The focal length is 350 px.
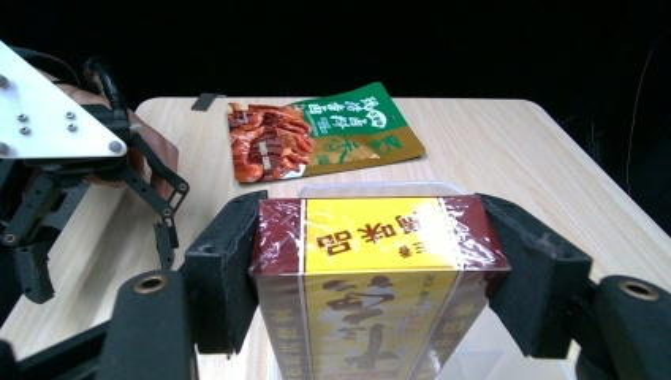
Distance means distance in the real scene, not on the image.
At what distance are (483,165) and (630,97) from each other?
3.503ft

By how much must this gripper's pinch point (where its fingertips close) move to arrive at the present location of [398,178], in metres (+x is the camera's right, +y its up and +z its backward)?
(0.064, 0.020, -0.285)

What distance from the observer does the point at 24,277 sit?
225 millimetres

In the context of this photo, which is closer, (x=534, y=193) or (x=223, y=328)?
(x=223, y=328)

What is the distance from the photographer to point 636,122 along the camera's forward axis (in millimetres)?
1111

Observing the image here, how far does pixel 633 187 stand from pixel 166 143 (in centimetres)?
142.6

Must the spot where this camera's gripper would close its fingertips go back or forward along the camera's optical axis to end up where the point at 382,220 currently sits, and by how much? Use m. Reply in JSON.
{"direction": "back", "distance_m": 0.029}

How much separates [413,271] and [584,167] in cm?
47.5

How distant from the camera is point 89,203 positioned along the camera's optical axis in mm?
342

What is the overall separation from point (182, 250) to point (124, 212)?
0.267ft

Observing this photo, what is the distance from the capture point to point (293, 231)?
0.08 m

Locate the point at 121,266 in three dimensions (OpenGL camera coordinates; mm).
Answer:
(-184, -66, -294)

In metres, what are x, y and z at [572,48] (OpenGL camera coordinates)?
(0.731, 0.437, -1.053)

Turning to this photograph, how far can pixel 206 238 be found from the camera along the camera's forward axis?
0.07 metres

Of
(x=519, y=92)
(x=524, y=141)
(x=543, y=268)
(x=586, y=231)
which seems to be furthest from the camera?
(x=519, y=92)

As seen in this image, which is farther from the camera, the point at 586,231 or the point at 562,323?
the point at 586,231

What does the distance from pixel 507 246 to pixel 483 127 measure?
0.46 meters

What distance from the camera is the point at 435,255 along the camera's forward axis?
0.253ft

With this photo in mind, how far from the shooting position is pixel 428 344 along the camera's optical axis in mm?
104

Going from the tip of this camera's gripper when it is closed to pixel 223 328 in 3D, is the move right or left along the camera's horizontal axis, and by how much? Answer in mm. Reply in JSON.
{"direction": "left", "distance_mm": 31}

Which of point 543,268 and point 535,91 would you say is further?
point 535,91

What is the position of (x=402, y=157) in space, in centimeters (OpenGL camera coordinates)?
(8.3, 4.0, -42.1)

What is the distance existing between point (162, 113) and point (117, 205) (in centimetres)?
17.3

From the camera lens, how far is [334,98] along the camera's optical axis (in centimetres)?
50.1

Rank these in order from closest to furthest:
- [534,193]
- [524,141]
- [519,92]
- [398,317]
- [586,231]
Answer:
[398,317] → [586,231] → [534,193] → [524,141] → [519,92]

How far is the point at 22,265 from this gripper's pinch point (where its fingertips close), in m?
0.24

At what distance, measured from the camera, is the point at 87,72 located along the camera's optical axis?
23.5cm
